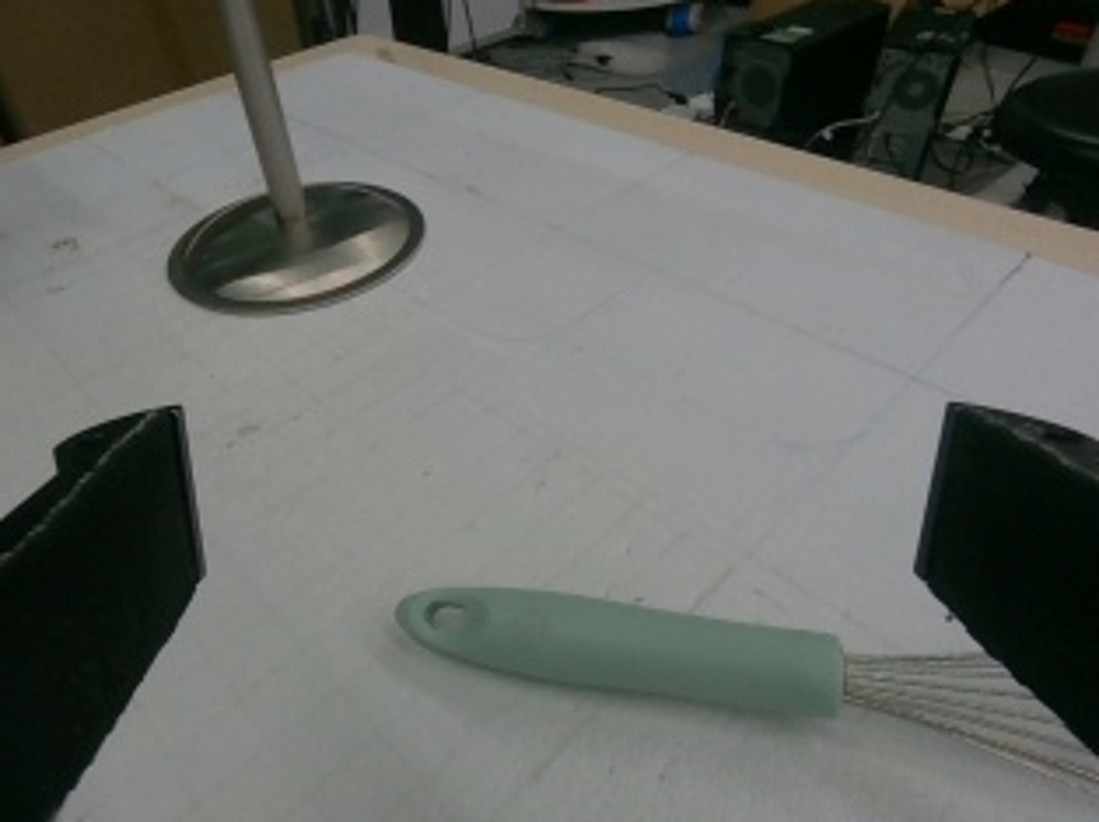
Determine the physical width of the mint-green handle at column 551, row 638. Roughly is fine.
22 mm

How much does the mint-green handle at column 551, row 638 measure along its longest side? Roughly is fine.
125 mm

